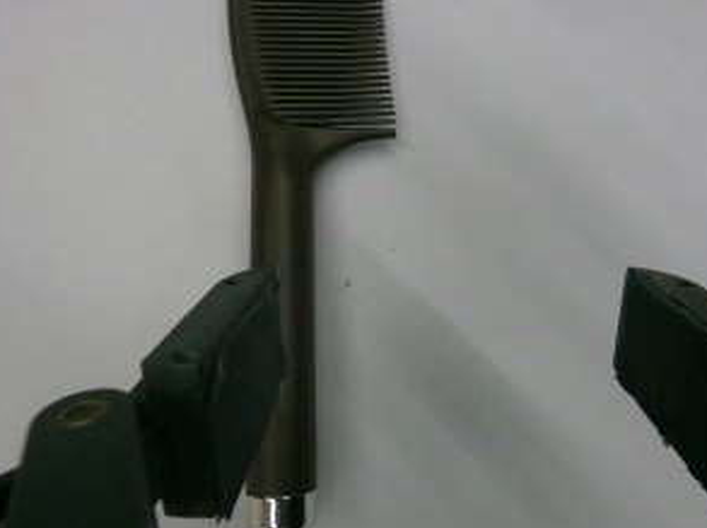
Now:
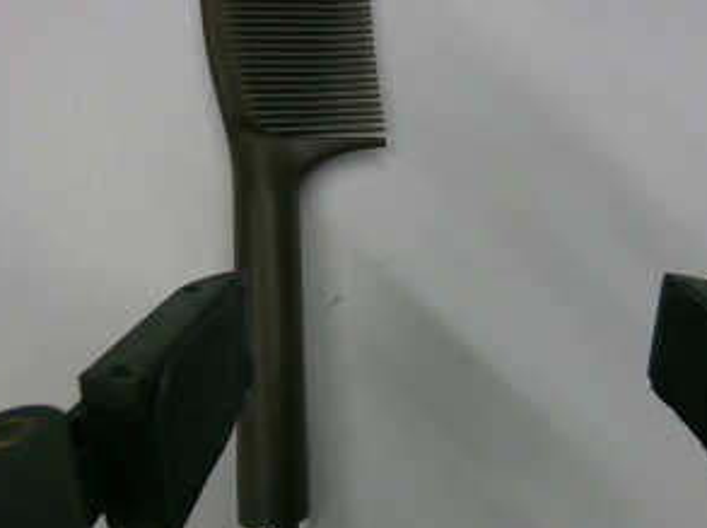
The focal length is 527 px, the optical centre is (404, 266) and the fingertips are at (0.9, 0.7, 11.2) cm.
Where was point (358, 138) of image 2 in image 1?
[370, 129]
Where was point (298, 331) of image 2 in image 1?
[308, 309]
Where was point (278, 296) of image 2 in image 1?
[290, 274]
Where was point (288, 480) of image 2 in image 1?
[296, 453]
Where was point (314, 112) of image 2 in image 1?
[330, 103]
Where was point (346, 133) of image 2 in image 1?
[359, 124]
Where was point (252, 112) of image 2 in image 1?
[271, 104]
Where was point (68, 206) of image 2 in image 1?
[98, 193]
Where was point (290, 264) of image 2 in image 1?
[303, 244]
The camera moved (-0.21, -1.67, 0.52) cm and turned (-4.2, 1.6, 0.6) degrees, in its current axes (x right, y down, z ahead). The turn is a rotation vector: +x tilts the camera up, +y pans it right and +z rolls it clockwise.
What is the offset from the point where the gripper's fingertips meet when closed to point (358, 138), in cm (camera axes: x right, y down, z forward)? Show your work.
Match in image 1: (370, 129)
Lens distortion: small
Corrected for the turn = (370, 129) rotated by (4.2, -1.6, -0.6) degrees = (353, 87)
Parallax in y = 87 - 138 = -51 px
Pixels from centre = 87 - 266 = -179 px
Depth = (focal length × move down - pixels from centre × move ahead) / parallax = (527 × (-1.67) - (-179) × 0.52) / (-51) = (-880.09 - (-93.08)) / (-51) = -787.01 / (-51) = 15.4 cm
Right of the camera = (x - centre x) × depth / focal length = (358 - 404) × 15.4 / 527 = -1.3 cm
Down from the camera = (y - centre y) × depth / focal length = (138 - 266) × 15.4 / 527 = -3.7 cm
From the fingertips = (right, down, depth) - fingertips = (-1.3, -3.7, 15.4) - (0.9, 0.7, 11.2) = (-2.2, -4.4, 4.2) cm
Between the fingers? no
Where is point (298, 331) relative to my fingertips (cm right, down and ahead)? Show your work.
Match in image 1: (308, 309)
Lens distortion: small
Corrected for the turn = (308, 309) rotated by (4.2, -1.6, -0.6) degrees = (293, 271)
Parallax in y = 271 - 331 = -60 px
Pixels from centre = 271 - 266 = 5 px
Depth = (focal length × move down - pixels from centre × move ahead) / parallax = (527 × (-1.67) - 5 × 0.52) / (-60) = (-880.09 - 2.6) / (-60) = -882.69 / (-60) = 14.7 cm
Right of the camera = (x - centre x) × depth / focal length = (298 - 404) × 14.7 / 527 = -3.0 cm
Down from the camera = (y - centre y) × depth / focal length = (331 - 266) × 14.7 / 527 = 1.8 cm
From the fingertips = (right, down, depth) - fingertips = (-3.0, 1.8, 14.7) - (0.9, 0.7, 11.2) = (-3.9, 1.1, 3.5) cm
Between the fingers? no
